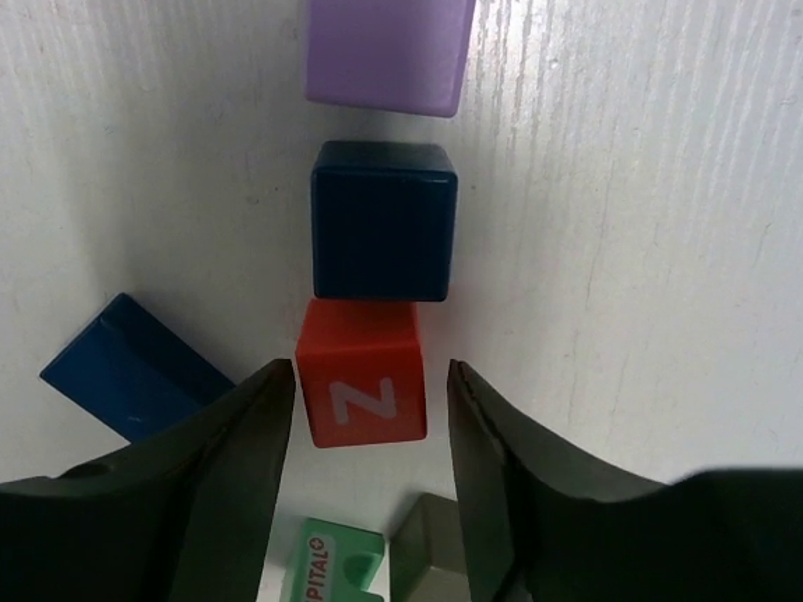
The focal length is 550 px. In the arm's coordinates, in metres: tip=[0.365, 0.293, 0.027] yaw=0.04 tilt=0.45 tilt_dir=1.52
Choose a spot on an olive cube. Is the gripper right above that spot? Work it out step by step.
Olive cube: at (428, 576)
Where the gripper would land: (369, 372)
Offset right in the image ≈ 0.016 m
Offset up in the image ≈ -0.064 m
Image right, in the arm's axes = (cos(yaw), sin(yaw)) = (cos(0.04), sin(0.04)) = (0.999, 0.040)
Image up, in the arm's axes = (-sin(yaw), cos(yaw)) = (-0.040, 0.999)
Move = offset right × image right + offset up × image up = 0.016 × (0.999, 0.040) + (-0.064) × (-0.040, 0.999) = (0.019, -0.063) m
New position = tip + move = (0.365, 0.293) + (0.019, -0.063) = (0.384, 0.230) m
Distance to move = √(0.019² + (-0.063)²) = 0.066 m
Lined up (within 0.02 m)? 0.066 ≥ 0.02, so no
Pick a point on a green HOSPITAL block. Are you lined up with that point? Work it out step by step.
Green HOSPITAL block: at (323, 576)
Where the gripper would land: (369, 372)
Offset right in the image ≈ -0.016 m
Offset up in the image ≈ -0.071 m
Image right, in the arm's axes = (cos(yaw), sin(yaw)) = (cos(0.04), sin(0.04)) = (0.999, 0.040)
Image up, in the arm's axes = (-sin(yaw), cos(yaw)) = (-0.040, 0.999)
Move = offset right × image right + offset up × image up = -0.016 × (0.999, 0.040) + (-0.071) × (-0.040, 0.999) = (-0.013, -0.072) m
New position = tip + move = (0.365, 0.293) + (-0.013, -0.072) = (0.352, 0.221) m
Distance to move = √((-0.013)² + (-0.072)²) = 0.073 m
Lined up (within 0.02 m)? 0.073 ≥ 0.02, so no
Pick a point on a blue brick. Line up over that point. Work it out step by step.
Blue brick: at (134, 366)
Where the gripper would land: (369, 372)
Offset right in the image ≈ -0.064 m
Offset up in the image ≈ 0.003 m
Image right, in the arm's axes = (cos(yaw), sin(yaw)) = (cos(0.04), sin(0.04)) = (0.999, 0.040)
Image up, in the arm's axes = (-sin(yaw), cos(yaw)) = (-0.040, 0.999)
Move = offset right × image right + offset up × image up = -0.064 × (0.999, 0.040) + 0.003 × (-0.040, 0.999) = (-0.064, 0.000) m
New position = tip + move = (0.365, 0.293) + (-0.064, 0.000) = (0.301, 0.293) m
Distance to move = √((-0.064)² + 0.000²) = 0.064 m
Already lined up (within 0.02 m)? 0.064 ≥ 0.02, so no
